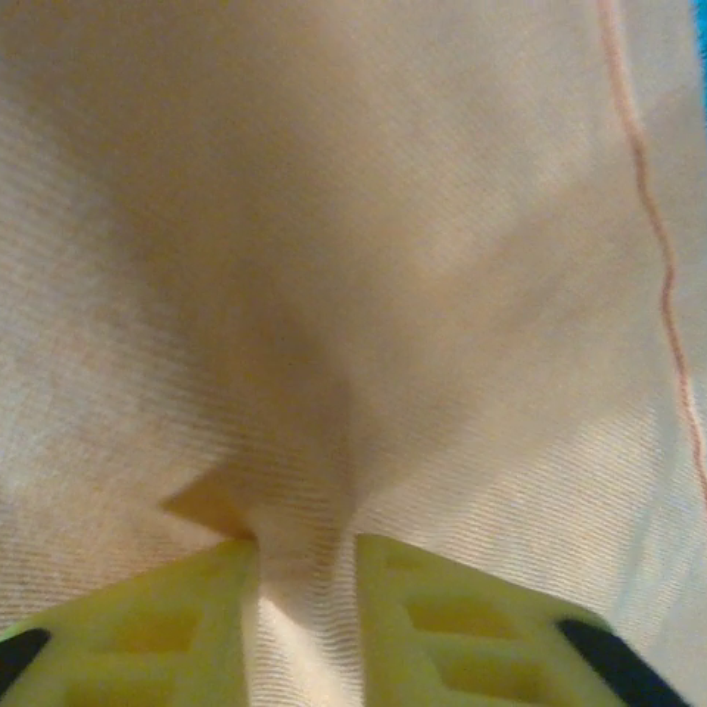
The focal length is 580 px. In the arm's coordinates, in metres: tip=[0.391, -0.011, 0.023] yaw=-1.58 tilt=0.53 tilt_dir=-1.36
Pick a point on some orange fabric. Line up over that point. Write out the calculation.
Orange fabric: at (304, 588)
Going straight down, the gripper lands at: (292, 552)
Gap right in the picture ≈ 0.002 m
Gap up in the picture ≈ -0.009 m
Picture right, in the arm's axes = (cos(yaw), sin(yaw)) = (cos(-1.58), sin(-1.58)) = (-0.009, -1.000)
Picture up, in the arm's axes = (-sin(yaw), cos(yaw)) = (1.000, -0.009)
Move = gap right × picture right + gap up × picture up = 0.002 × (-0.009, -1.000) + (-0.009) × (1.000, -0.009) = (-0.009, -0.002) m
Goal = tip + move = (0.391, -0.011) + (-0.009, -0.002) = (0.382, -0.013) m
Distance to move = √((-0.009)² + (-0.002)²) = 0.009 m
Lined up before the move (within 0.02 m)? 0.009 < 0.02, so yes
